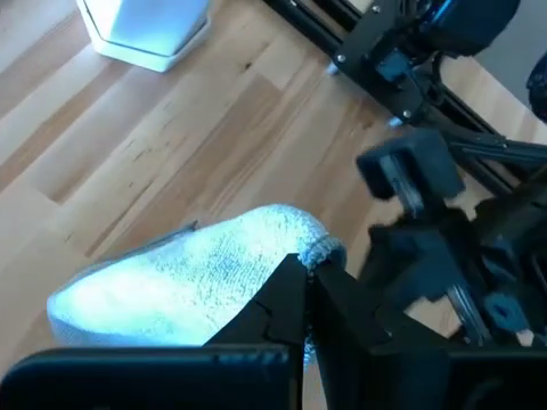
Quick one: depth of the point at (205, 205)? 0.370 metres
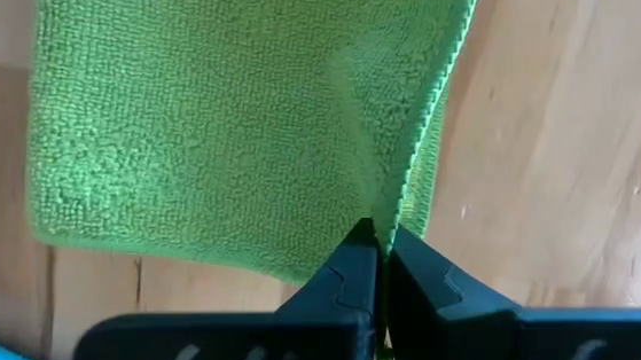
Quick one: depth of the point at (145, 284)? 0.153 metres
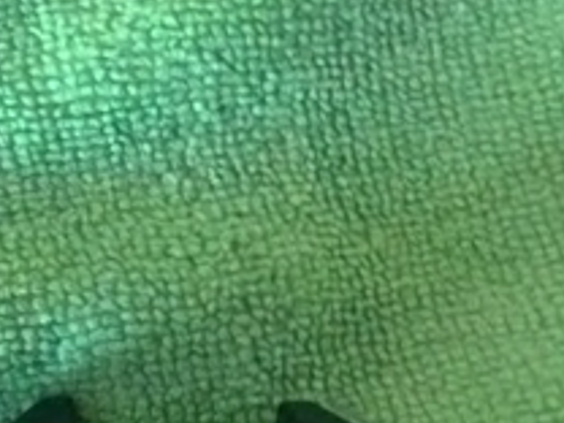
Quick one: depth of the point at (261, 207)? 0.113 metres
